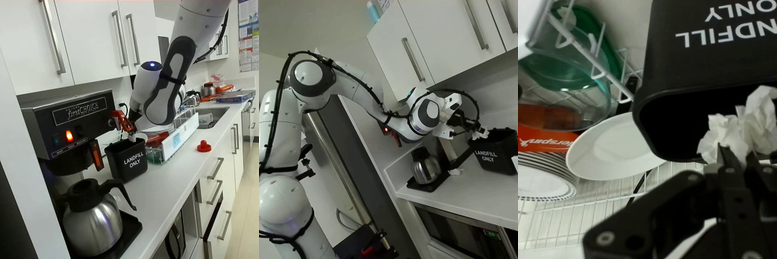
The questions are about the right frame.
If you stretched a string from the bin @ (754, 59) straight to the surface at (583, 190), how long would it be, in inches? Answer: Roughly 22.6 inches in a straight line.
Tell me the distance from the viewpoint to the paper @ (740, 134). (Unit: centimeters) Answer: About 15.4 centimeters from the camera.
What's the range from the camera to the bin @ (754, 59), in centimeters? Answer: Somewhere near 17.5 centimeters.
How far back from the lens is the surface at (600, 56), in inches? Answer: Its depth is about 11.4 inches.
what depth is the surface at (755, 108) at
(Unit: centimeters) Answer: I'd estimate 15.5 centimeters.
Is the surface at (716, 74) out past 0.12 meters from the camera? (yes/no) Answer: Yes.
